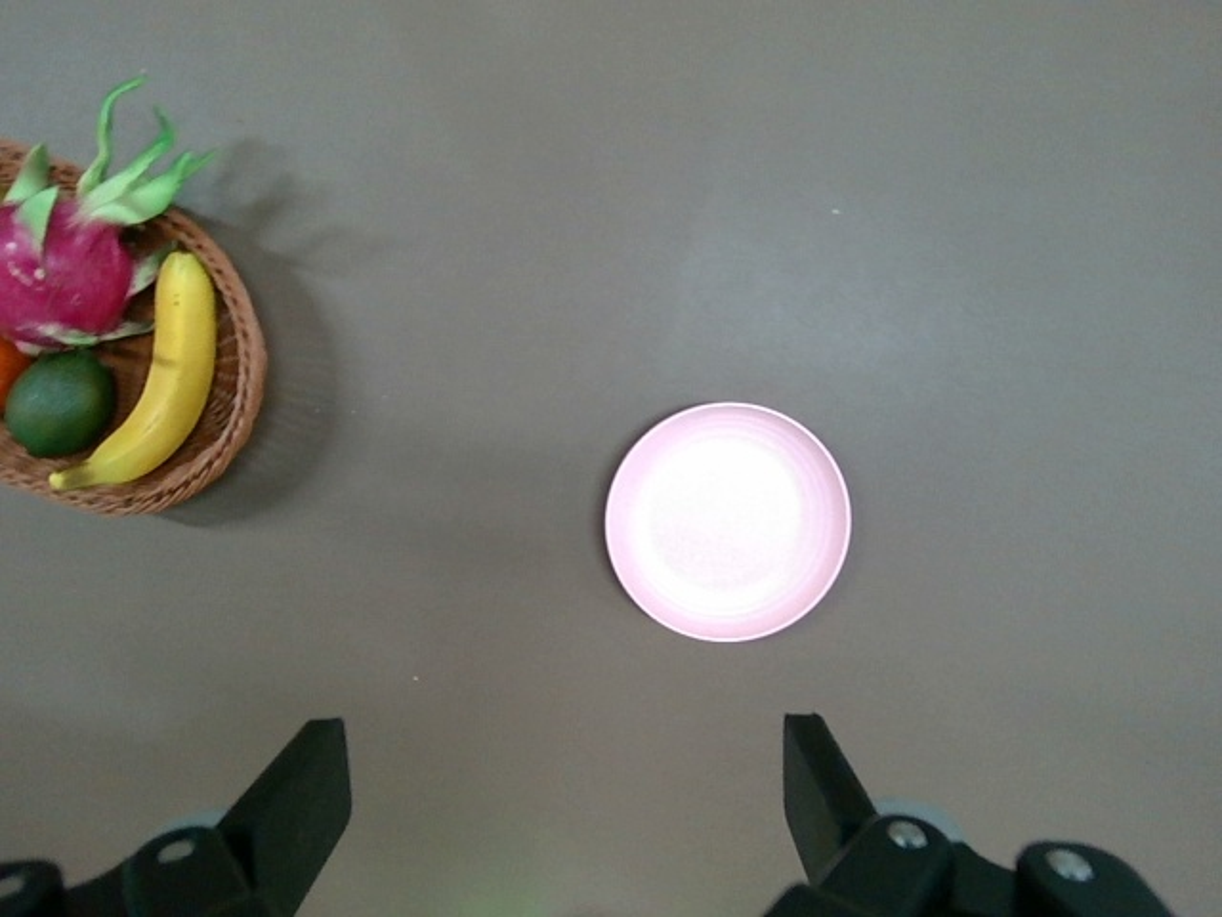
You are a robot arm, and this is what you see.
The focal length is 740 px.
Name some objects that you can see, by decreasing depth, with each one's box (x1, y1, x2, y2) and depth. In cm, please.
- pink plate: [605, 403, 852, 642]; 61.3 cm
- brown wicker basket: [0, 138, 267, 516]; 59.4 cm
- orange fruit: [0, 338, 32, 415]; 56.7 cm
- yellow banana: [50, 252, 216, 491]; 56.4 cm
- pink dragon fruit: [0, 76, 210, 353]; 50.3 cm

